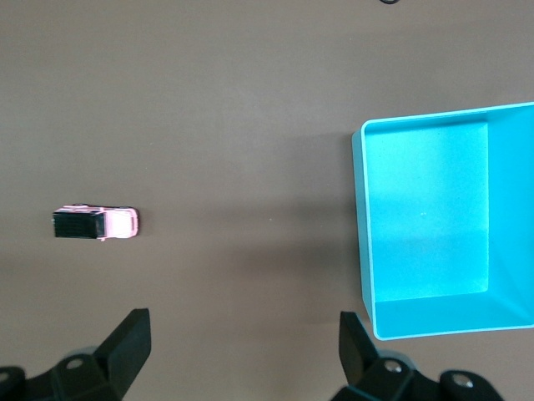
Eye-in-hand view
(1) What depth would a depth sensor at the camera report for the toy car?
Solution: 18.4 in
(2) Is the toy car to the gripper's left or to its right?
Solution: Left
